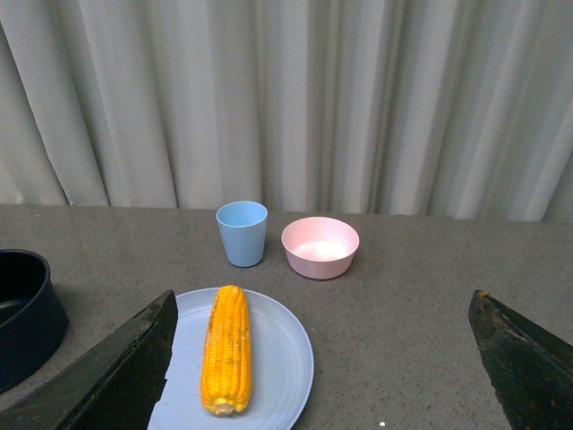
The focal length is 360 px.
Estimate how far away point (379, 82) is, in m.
0.597
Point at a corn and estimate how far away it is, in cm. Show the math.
Pixel: (227, 372)
Edges: (204, 349), (251, 349)
Size in pixels = 251 - 204 = 47 px
Physical size ≈ 4.8 cm
Distance from the camera = focal length · physical size / size in pixels = 360 · 4.8 / 47 = 36.8 cm
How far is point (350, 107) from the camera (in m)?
0.635
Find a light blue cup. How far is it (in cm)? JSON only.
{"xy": [242, 236], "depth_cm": 52.2}
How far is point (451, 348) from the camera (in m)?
0.424
